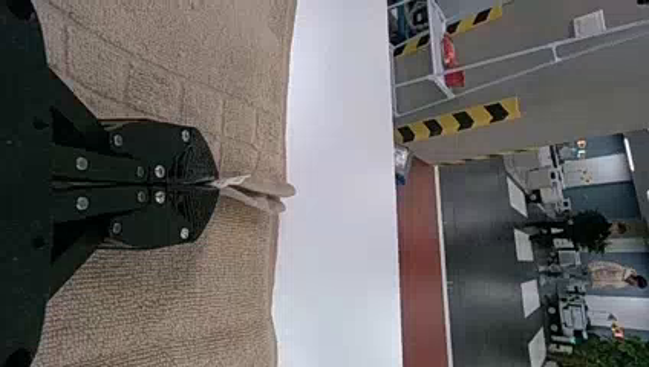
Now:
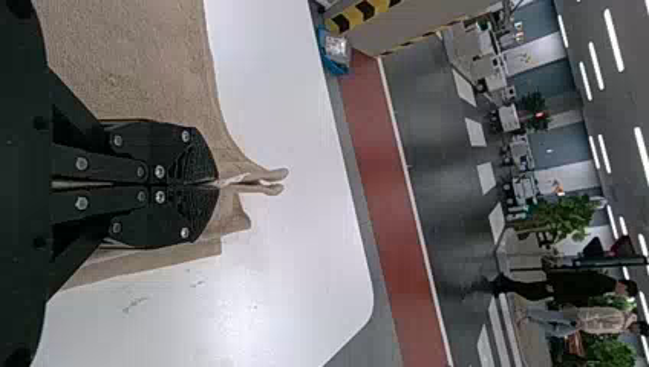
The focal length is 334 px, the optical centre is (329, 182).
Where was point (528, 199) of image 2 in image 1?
[577, 331]
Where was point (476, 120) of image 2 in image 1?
[526, 231]
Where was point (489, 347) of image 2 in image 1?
out of view
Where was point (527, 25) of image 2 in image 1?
[590, 144]
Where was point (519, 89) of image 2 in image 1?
[575, 203]
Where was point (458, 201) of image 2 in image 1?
[496, 323]
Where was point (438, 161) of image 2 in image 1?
[480, 276]
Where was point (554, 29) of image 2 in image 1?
[619, 150]
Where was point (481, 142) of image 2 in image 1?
[528, 257]
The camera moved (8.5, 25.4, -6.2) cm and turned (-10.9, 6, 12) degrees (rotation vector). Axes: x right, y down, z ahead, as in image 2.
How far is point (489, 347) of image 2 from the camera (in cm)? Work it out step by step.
Same point in image 1: out of view, so can't triangulate
Estimated depth ≈ 418.6 cm
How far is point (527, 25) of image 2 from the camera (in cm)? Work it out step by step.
Same point in image 1: (590, 144)
Lens distortion: small
Corrected for the turn = (590, 144) rotated by (10.9, -6, -12) degrees = (531, 33)
Disparity in y = 33 - 25 = 8 px, too small to triangulate
Estimated depth ≈ 1094.0 cm
